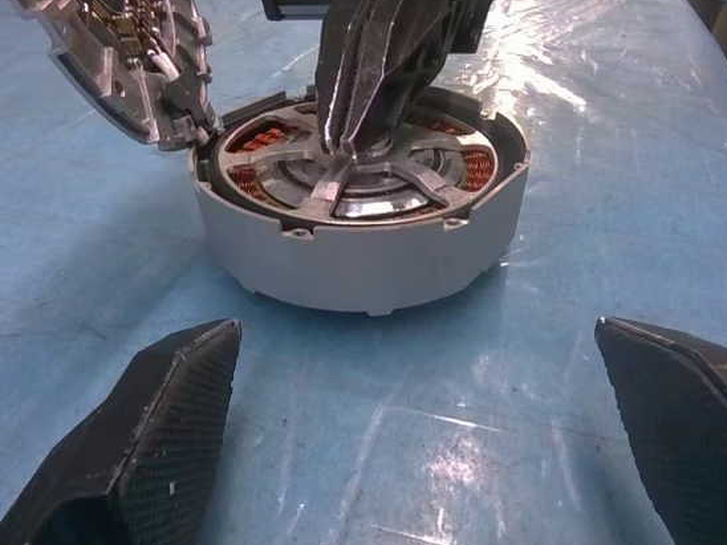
Q: Estimate the camera's range to the surface at (555, 464).
A: 10.8 centimetres
Q: Does the camera see the spoked rotor located at (403, 177) at a greater distance than the surface at (291, 5)? (Y/N)
A: N
Q: Find the distance between the surface at (543, 32) and the camera.
A: 34.5 centimetres
Q: Quick check: how far is the surface at (632, 222) from the surface at (555, 464)?
A: 10.3 centimetres
Q: The surface at (441, 11) is how far from the camera?
A: 13.0 centimetres
Q: Depth reading at the surface at (539, 358)?
A: 13.0 centimetres
Q: Need depth of the surface at (673, 222) from the camera.
A: 17.6 centimetres
